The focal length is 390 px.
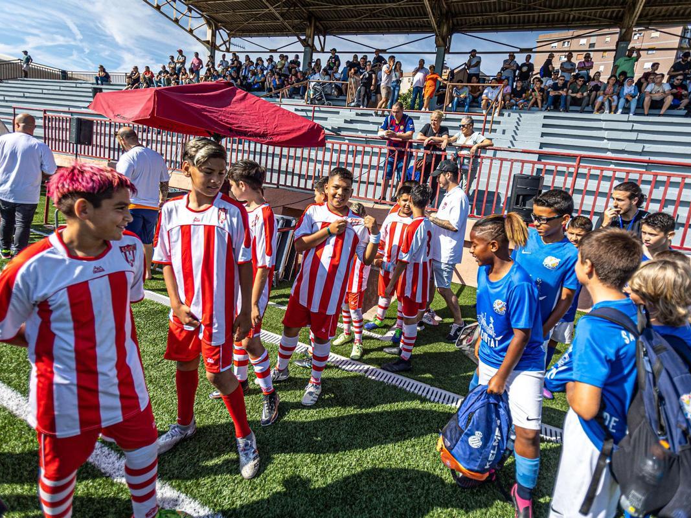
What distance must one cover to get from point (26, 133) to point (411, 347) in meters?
6.14

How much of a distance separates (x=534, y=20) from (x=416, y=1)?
4.46 metres

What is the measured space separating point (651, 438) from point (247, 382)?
289 centimetres

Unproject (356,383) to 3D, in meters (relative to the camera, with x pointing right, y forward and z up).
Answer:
(0.11, 3.76, -1.20)

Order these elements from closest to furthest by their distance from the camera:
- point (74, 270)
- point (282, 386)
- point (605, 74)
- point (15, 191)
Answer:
point (74, 270)
point (282, 386)
point (15, 191)
point (605, 74)

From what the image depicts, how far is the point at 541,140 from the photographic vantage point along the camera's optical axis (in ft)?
36.2

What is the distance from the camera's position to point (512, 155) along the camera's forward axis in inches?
412

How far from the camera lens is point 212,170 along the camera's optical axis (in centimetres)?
234

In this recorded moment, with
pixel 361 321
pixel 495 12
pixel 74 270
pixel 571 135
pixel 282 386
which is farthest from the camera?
pixel 495 12

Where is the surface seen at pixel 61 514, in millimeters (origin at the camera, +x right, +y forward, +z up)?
(-1223, 1692, -1103)

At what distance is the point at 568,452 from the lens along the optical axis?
1847 mm

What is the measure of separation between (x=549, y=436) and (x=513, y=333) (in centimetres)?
148

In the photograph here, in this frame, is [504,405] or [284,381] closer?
[504,405]

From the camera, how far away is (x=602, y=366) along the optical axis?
5.40 ft

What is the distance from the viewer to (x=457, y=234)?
500 cm

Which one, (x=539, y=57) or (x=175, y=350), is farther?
(x=539, y=57)

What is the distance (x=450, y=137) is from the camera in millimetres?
7554

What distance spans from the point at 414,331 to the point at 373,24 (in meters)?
17.4

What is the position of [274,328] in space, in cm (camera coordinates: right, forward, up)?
(-86, 475, -85)

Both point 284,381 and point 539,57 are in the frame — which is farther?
point 539,57

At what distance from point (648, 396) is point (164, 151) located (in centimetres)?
1235

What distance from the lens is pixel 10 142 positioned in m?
5.40

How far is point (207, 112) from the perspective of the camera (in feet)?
18.2
